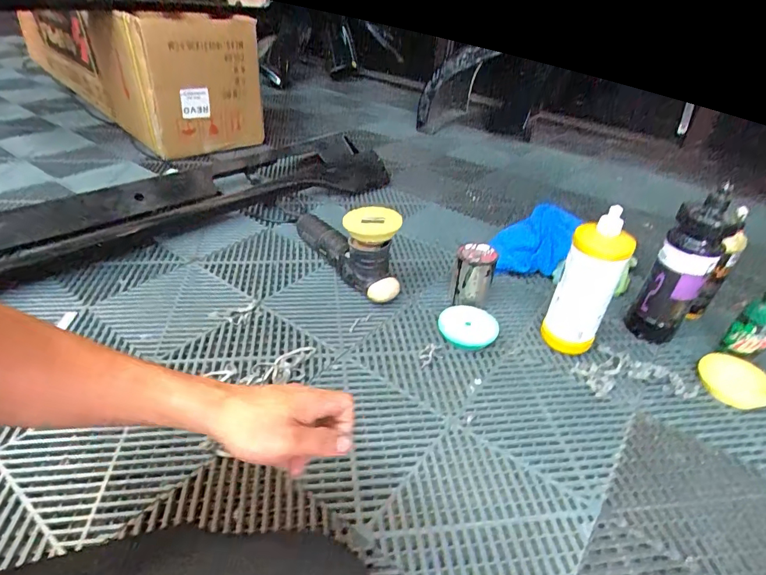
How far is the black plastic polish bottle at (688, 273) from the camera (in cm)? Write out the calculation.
Endpoints: (727, 181), (647, 341)
Real size: about 28.9 cm
Size in pixels = sqrt((727 - 647)^2 + (341 - 181)^2) = 179 px
Focal length: about 450 px
Depth = focal length * real size / size in pixels = 450 * 28.9 / 179 = 72.7 cm
